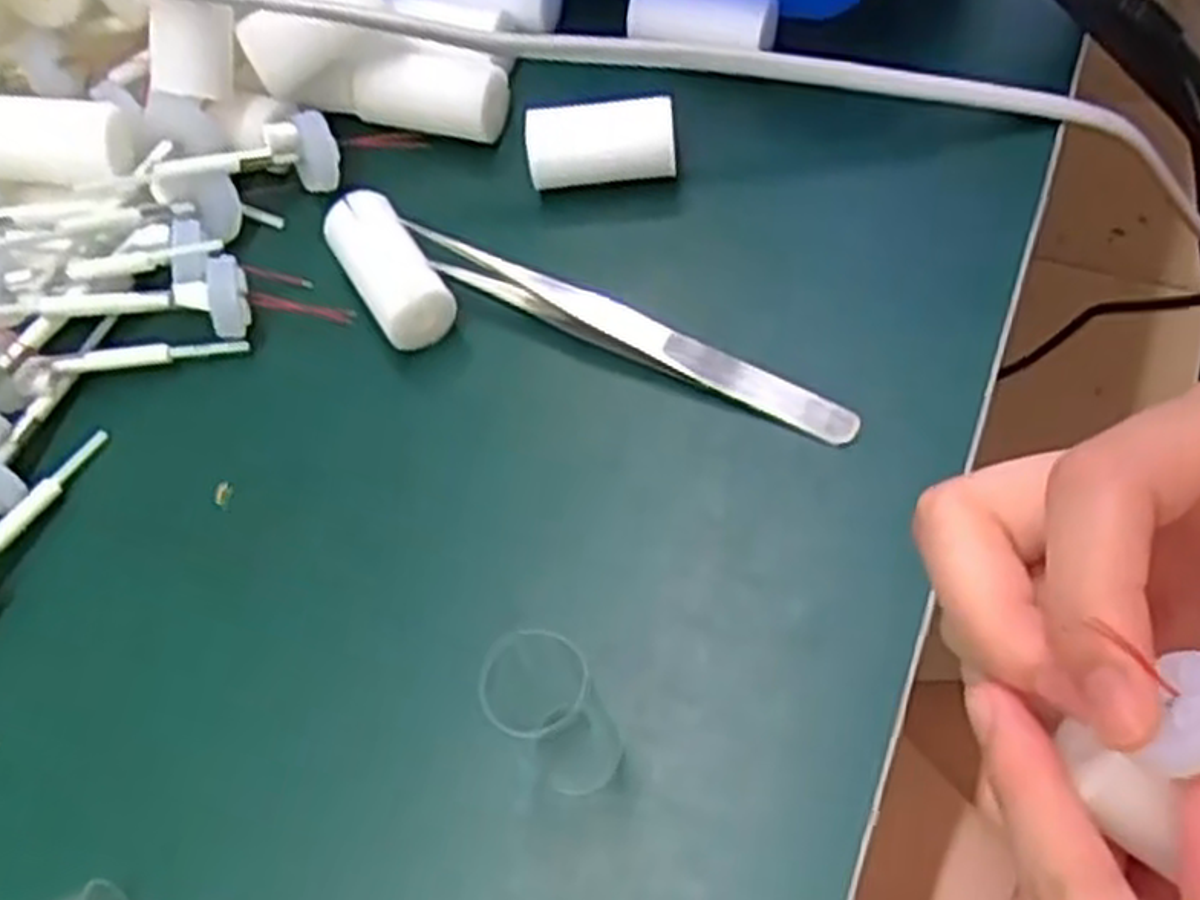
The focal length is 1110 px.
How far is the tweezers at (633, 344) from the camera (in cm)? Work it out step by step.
Edges: (414, 237), (859, 434)
True span across the line of sight: about 12.6 cm
Apparent span = sqrt((859 - 414)^2 + (434 - 237)^2) = 487 px
Distance = focal length * true span / apparent span = 1110 * 12.6 / 487 = 28.7 cm
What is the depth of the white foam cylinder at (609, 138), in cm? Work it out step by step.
Edges: (525, 152), (676, 137)
True span across the line of sight: about 4.2 cm
Apparent span = sqrt((676 - 525)^2 + (152 - 137)^2) = 152 px
Distance = focal length * true span / apparent span = 1110 * 4.2 / 152 = 30.7 cm
